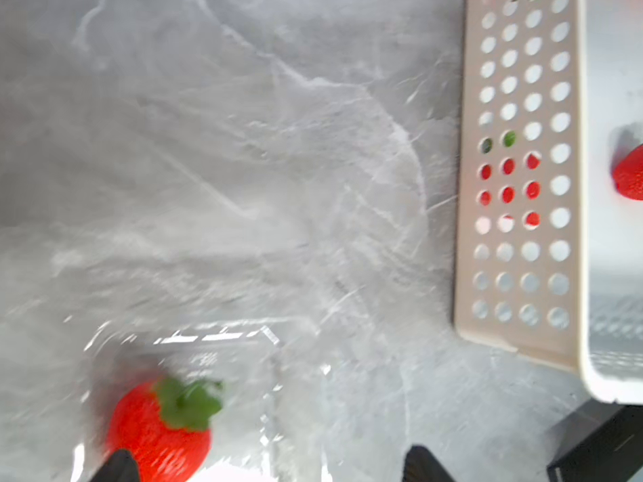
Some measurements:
Query: Depth to the spot at (483, 172), please. Measure in cm. Tell me briefly.
Result: Its depth is about 27.7 centimetres.
Query: From the camera, how far is the spot at (533, 169)? Measure in cm. Tell me briefly.
Result: Estimated at 24.9 centimetres.
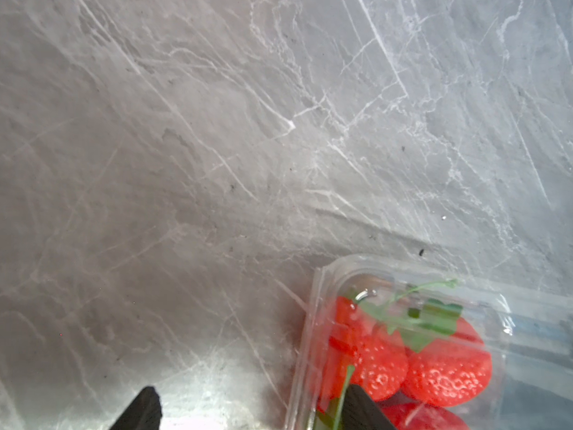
Query: Depth to the spot at (358, 391), please. Measure in cm. Tell me briefly.
Result: Its depth is about 9.2 centimetres.
Query: From the camera, how far is the spot at (224, 378)? Measure in cm. Tell me briefly.
Result: Estimated at 12.9 centimetres.
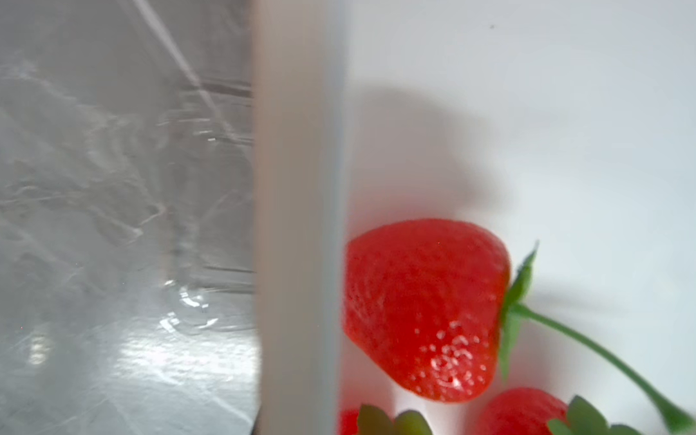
Query: Depth to the spot at (255, 348), please. Measure in cm. Tell me briefly.
Result: Its depth is about 24.9 centimetres.
Query: From the camera, how far is the spot at (192, 140)? Measure in cm. Tell me briefly.
Result: Estimated at 20.9 centimetres.
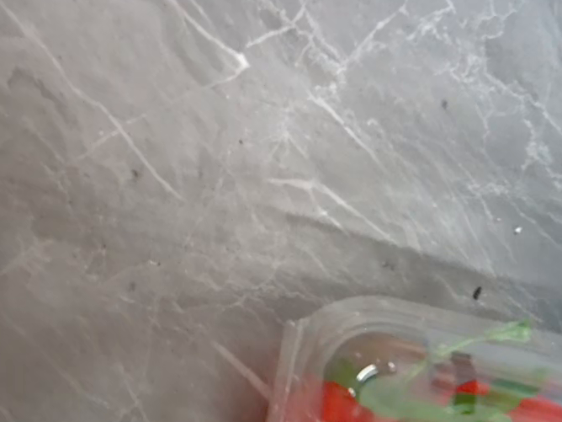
Query: Depth to the spot at (43, 216), please. Measure in cm. Tell me briefly.
Result: Its depth is about 12.0 centimetres.
Query: From the camera, how far is the spot at (289, 101)? Measure in cm. Tell me briefly.
Result: Estimated at 15.3 centimetres.
